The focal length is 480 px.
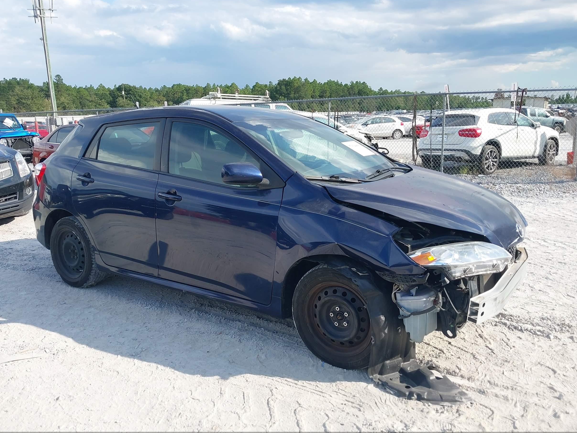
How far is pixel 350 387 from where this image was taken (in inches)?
129

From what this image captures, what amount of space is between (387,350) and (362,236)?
31.6 inches

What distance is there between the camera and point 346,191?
3500mm

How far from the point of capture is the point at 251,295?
3809 mm

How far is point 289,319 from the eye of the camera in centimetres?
441

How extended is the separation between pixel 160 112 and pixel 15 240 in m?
4.27

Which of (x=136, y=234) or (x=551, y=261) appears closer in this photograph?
(x=136, y=234)

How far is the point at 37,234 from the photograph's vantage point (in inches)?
213

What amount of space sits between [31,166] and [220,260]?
15.6 m

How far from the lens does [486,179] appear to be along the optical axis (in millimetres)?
11727

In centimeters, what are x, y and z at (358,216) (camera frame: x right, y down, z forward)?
(48, 0, 332)

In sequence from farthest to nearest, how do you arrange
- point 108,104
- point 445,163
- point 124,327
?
point 108,104
point 445,163
point 124,327

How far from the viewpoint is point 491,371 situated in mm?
3443

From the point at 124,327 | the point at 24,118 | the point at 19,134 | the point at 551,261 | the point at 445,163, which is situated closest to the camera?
the point at 124,327

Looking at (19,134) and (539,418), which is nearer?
(539,418)

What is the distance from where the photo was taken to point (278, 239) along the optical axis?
3565 millimetres

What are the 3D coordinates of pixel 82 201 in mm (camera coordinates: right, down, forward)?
(-2110, -157, 4846)

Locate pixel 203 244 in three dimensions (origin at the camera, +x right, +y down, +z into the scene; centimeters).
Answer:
(-71, 23, 397)

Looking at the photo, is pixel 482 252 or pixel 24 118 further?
pixel 24 118

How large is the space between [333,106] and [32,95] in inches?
2181

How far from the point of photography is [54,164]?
521 cm

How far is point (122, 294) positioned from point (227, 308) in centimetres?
124

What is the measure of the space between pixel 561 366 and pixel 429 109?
493 inches
